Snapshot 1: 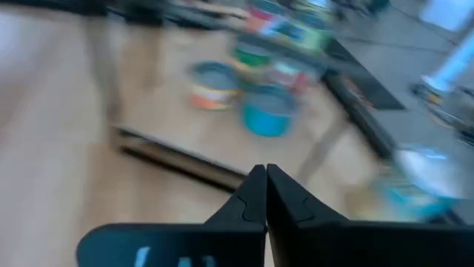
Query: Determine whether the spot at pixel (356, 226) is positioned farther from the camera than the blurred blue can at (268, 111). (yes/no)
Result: no
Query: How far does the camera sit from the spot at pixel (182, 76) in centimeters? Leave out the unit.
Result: 34.0
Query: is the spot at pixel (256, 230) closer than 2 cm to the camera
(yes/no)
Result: no
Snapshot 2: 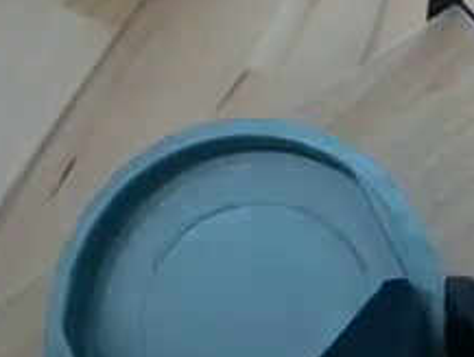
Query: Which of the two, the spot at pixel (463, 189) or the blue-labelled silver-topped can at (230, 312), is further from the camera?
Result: spot at pixel (463, 189)
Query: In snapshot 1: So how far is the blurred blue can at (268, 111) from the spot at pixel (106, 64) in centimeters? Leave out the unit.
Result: 29.6
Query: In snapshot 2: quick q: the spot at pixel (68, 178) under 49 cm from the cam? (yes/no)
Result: yes
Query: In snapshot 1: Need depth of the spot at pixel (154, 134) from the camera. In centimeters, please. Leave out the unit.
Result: 25.5
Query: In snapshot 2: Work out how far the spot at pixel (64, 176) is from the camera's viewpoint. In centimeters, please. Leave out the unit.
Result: 23.0
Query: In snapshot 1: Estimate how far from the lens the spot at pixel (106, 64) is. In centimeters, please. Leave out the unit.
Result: 39.5
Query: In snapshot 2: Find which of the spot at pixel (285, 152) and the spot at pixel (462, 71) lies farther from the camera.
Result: spot at pixel (462, 71)
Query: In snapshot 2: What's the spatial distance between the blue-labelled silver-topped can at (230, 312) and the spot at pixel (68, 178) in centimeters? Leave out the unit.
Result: 12.3
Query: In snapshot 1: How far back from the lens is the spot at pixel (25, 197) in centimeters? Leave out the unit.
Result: 22.5
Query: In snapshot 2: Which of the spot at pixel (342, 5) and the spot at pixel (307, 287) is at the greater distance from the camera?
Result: spot at pixel (342, 5)
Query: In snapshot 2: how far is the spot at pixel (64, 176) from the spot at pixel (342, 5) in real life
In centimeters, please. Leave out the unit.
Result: 10.3
